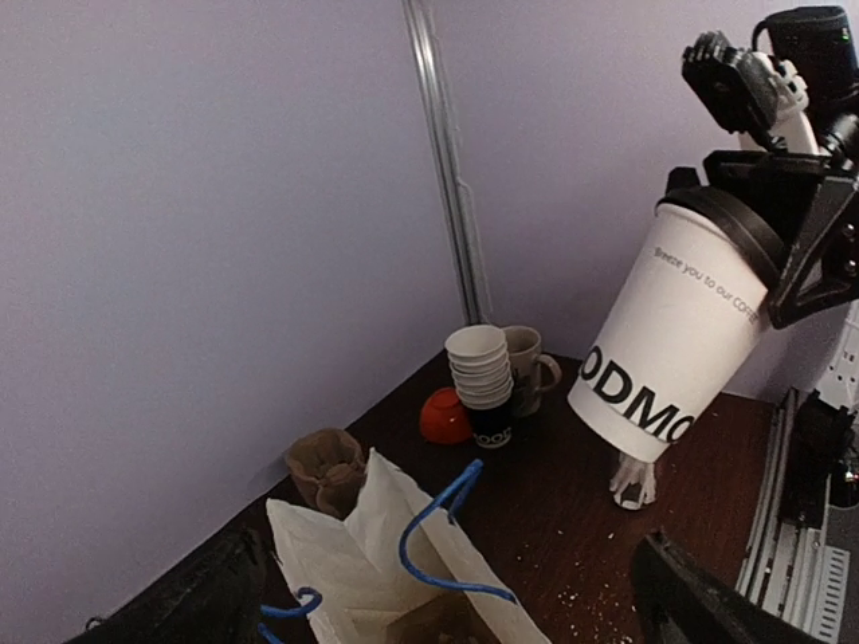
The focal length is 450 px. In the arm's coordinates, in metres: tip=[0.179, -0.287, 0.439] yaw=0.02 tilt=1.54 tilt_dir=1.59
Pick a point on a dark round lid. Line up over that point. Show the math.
Dark round lid: at (756, 240)
Spot straight below the gripper: below the picture
Error right in the picture ≈ 0.141 m
Error up in the picture ≈ 0.104 m
Picture right, in the arm's axes = (cos(yaw), sin(yaw)) = (cos(0.02), sin(0.02)) = (1.000, 0.020)
Picture up, in the arm's axes = (-sin(yaw), cos(yaw)) = (-0.020, 1.000)
Move = error right · picture right + error up · picture up = 0.141 · (1.000, 0.020) + 0.104 · (-0.020, 1.000) = (0.139, 0.107) m
Goal = tip + move = (0.179, -0.287) + (0.139, 0.107) = (0.318, -0.180) m
Length of the move = √(0.139² + 0.107²) = 0.175 m
Lined up before moving (within 0.02 m)? 0.175 ≥ 0.02, so no
